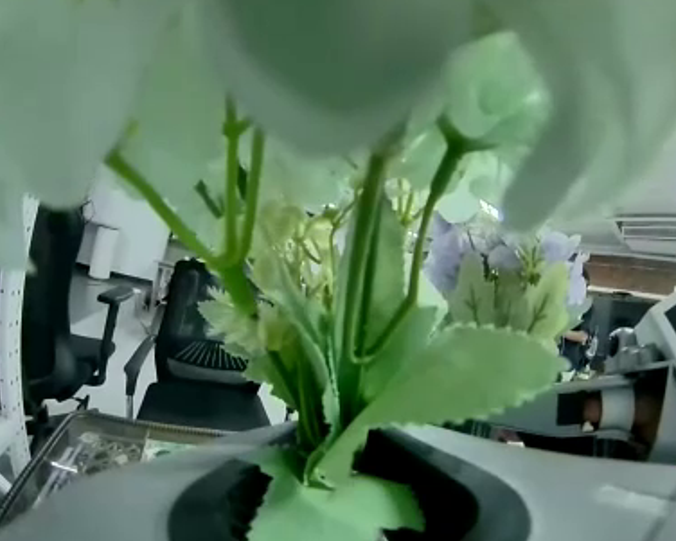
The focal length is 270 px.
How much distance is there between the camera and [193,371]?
1003 mm

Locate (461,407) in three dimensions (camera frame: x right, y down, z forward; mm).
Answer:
(38, 41, 73)

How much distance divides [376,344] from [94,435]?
0.602 meters

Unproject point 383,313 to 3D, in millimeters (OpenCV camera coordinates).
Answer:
(16, 15, 92)

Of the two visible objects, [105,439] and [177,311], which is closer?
[105,439]

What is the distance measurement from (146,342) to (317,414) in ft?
3.441

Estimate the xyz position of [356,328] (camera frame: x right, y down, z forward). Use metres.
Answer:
(0.007, 0.020, 0.092)

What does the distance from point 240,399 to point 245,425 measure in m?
0.168

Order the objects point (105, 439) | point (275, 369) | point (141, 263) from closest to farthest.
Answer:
point (275, 369)
point (105, 439)
point (141, 263)

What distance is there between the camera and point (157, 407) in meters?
0.780

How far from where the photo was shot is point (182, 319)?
100.3 cm

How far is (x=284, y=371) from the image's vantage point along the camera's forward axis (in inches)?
3.77

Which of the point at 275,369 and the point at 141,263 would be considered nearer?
the point at 275,369

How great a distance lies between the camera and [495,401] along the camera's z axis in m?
0.071

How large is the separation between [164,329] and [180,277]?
0.227m

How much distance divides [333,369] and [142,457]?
0.501m

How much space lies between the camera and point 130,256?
3068mm

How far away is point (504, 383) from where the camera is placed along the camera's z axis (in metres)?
0.072

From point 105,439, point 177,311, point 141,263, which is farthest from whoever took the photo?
point 141,263

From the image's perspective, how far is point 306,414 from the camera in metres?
0.093

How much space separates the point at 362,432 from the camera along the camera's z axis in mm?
82

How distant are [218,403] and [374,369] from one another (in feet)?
3.558
